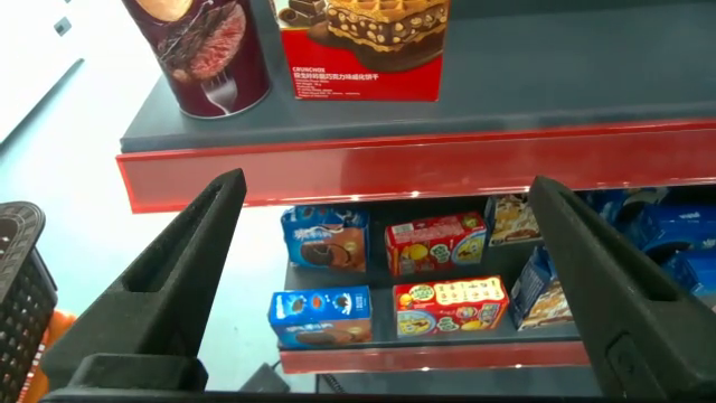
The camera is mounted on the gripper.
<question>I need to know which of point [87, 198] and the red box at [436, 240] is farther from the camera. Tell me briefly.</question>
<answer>Probably point [87, 198].</answer>
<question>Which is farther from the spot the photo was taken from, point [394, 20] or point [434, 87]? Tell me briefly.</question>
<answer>I think point [434, 87].</answer>
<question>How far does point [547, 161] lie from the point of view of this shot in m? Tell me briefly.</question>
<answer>Looks like 0.217 meters.</answer>
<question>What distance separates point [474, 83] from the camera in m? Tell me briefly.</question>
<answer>0.241 meters or so.</answer>
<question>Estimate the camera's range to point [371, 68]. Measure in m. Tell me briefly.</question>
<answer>Approximately 0.212 meters.</answer>
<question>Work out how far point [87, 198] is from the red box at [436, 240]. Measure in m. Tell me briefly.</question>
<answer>~1.591 meters</answer>
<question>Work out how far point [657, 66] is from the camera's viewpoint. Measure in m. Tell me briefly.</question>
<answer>Looks like 0.244 meters.</answer>
